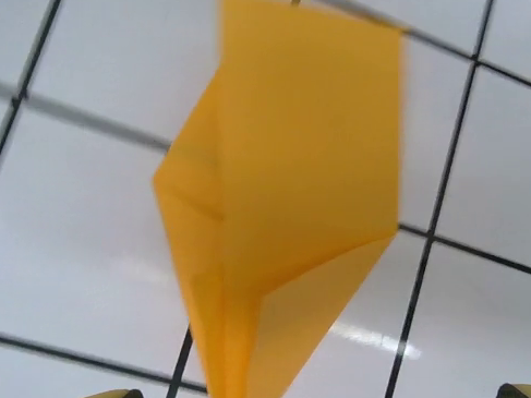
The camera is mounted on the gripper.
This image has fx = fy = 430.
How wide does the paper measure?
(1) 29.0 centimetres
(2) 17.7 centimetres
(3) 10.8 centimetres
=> (3) 10.8 centimetres
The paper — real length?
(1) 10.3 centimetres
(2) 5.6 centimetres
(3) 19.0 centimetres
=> (3) 19.0 centimetres
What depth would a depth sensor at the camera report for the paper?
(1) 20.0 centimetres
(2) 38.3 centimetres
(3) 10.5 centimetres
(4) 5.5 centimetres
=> (1) 20.0 centimetres
